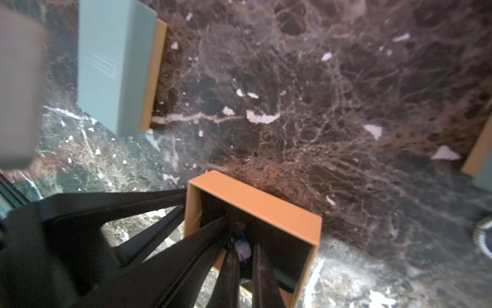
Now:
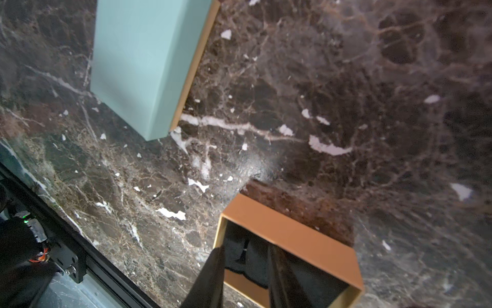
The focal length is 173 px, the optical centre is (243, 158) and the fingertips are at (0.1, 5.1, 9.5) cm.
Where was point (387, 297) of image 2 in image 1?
[346, 258]
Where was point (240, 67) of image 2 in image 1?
[187, 68]
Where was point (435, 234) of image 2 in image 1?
[367, 178]
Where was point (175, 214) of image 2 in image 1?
[157, 212]
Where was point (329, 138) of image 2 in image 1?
[261, 109]
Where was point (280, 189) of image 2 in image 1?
[233, 166]
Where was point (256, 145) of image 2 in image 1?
[209, 130]
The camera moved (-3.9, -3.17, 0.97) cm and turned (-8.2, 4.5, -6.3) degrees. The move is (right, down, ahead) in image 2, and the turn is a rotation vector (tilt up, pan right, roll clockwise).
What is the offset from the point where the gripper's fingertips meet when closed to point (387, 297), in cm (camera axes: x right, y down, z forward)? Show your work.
Same point in image 1: (346, 258)
Lens distortion: small
Without the rotation = (346, 258) rotated by (8.2, -4.5, 6.3) degrees = (313, 233)
Shift in x = 313 - 387 = -74 px
Pixels from centre = 313 - 243 = 70 px
Depth = (focal length * move right - pixels from centre * move ahead) / shift = (173 * (-3.9) - 70 * 0.97) / (-74) = (-674.7 - 67.9) / (-74) = -742.6 / (-74) = 10.0 cm
Right of the camera ≈ 8.4 cm
Down from the camera ≈ 7.5 cm
Offset = (right, down, depth) - fingertips = (8.4, 7.5, 10.0) - (0.1, 5.1, 9.5) = (8.3, 2.4, 0.5) cm
Between the fingers? no
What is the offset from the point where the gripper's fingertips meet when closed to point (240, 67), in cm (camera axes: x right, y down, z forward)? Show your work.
Same point in image 1: (187, 68)
Lens distortion: small
Without the rotation = (187, 68) rotated by (8.2, -4.5, 6.3) degrees = (178, 23)
Shift in x = 178 - 240 = -62 px
Pixels from centre = 178 - 243 = -65 px
Depth = (focal length * move right - pixels from centre * move ahead) / shift = (173 * (-3.9) - (-65) * 0.97) / (-62) = (-674.7 - (-63.05)) / (-62) = -611.65 / (-62) = 9.9 cm
Right of the camera ≈ -0.1 cm
Down from the camera ≈ -4.8 cm
Offset = (right, down, depth) - fingertips = (-0.1, -4.8, 9.9) - (0.1, 5.1, 9.5) = (-0.2, -9.9, 0.4) cm
Between the fingers? no
